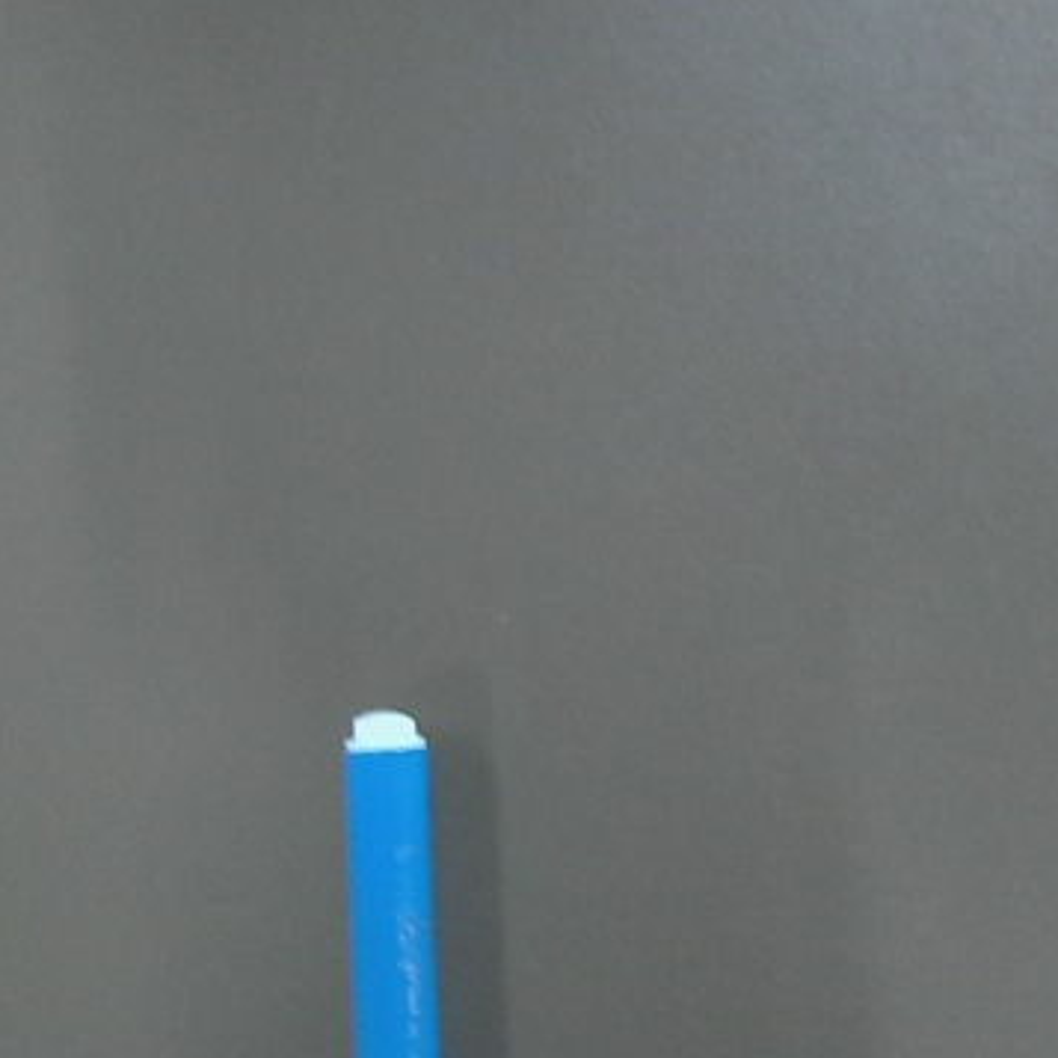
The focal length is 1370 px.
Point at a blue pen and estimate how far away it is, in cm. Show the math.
Location: (383, 766)
Endpoints: (355, 969), (434, 966)
Size in the image = sqrt((434 - 355)^2 + (969 - 966)^2) = 79 px
Actual size ≈ 1.4 cm
Depth = focal length * actual size / size in the image = 1370 * 1.4 / 79 = 24.3 cm
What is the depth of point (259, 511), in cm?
27.5
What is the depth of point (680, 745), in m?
0.261
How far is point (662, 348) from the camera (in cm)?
27.1
